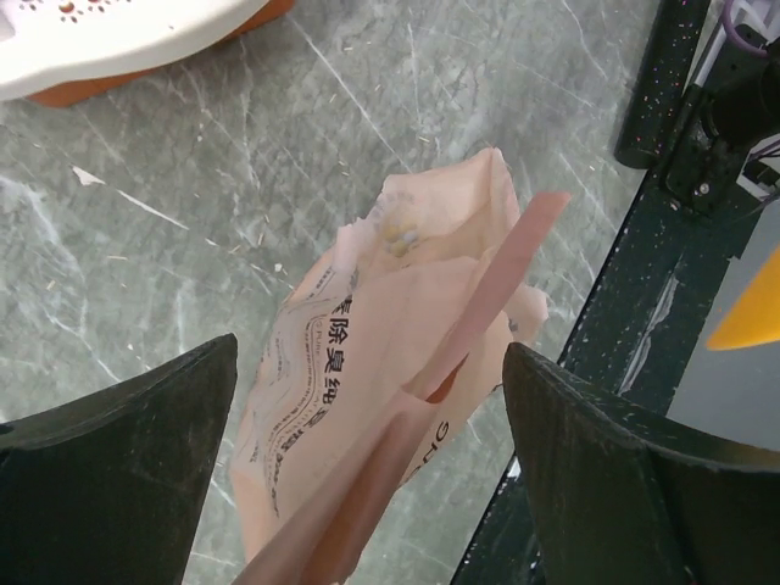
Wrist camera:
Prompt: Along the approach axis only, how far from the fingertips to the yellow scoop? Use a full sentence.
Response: Counting only the direction the gripper points, the yellow scoop is ahead of the jaw tips by 1.7 cm.

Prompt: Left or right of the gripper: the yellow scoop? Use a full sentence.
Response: Compared with the jaws, the yellow scoop is off to the right.

